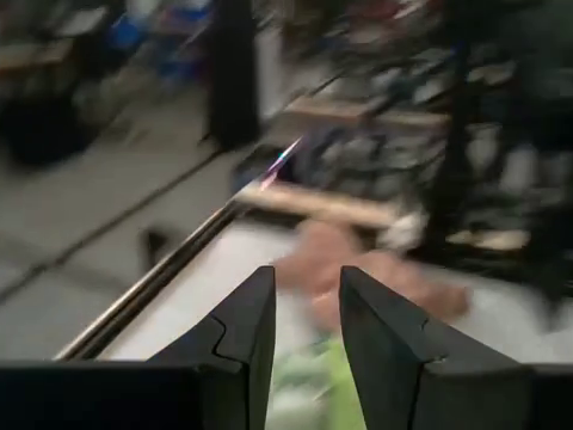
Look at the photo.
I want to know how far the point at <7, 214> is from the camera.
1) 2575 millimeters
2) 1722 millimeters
1) 2575 millimeters
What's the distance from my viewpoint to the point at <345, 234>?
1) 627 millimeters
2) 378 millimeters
1) 627 millimeters
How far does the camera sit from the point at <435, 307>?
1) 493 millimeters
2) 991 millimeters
1) 493 millimeters
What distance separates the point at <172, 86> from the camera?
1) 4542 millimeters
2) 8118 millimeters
1) 4542 millimeters
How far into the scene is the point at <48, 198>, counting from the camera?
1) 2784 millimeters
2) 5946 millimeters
1) 2784 millimeters
